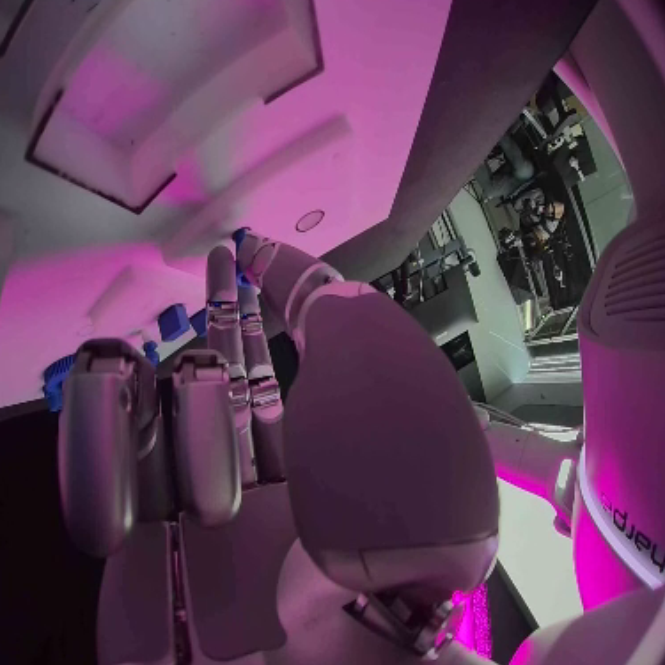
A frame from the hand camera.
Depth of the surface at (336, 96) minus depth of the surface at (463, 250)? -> Around -49.1 inches.
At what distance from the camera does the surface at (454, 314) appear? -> Around 57.6 inches.
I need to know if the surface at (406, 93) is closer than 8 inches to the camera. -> Yep.
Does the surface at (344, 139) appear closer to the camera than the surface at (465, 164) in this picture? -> Yep.
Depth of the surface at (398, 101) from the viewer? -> Around 3.9 inches.
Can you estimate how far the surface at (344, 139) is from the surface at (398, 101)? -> Around 1.4 inches.
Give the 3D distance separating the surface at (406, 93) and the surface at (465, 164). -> Around 6.5 inches.
